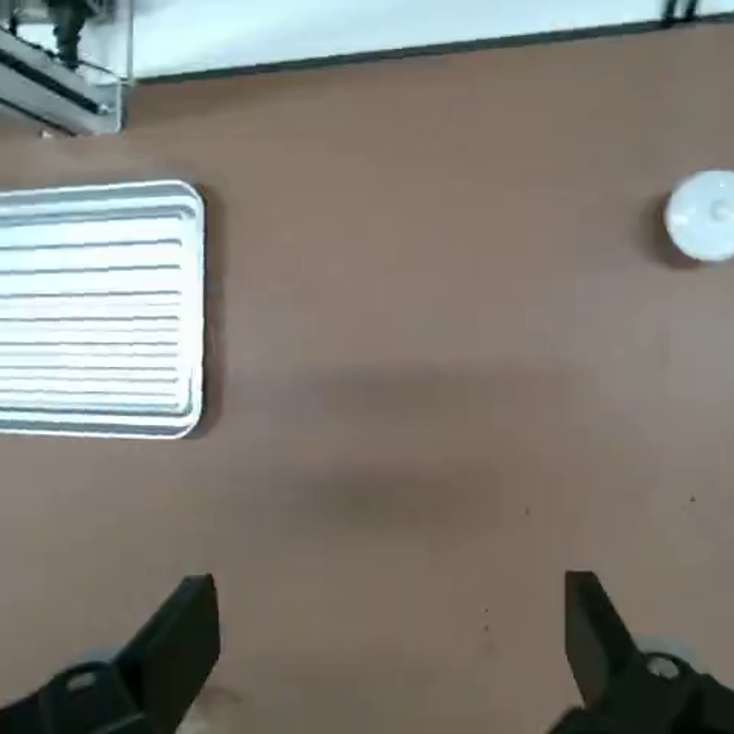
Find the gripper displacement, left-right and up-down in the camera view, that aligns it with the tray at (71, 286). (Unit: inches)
11.2 inches to the left, then 3.3 inches up
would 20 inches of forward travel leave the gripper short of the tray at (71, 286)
no
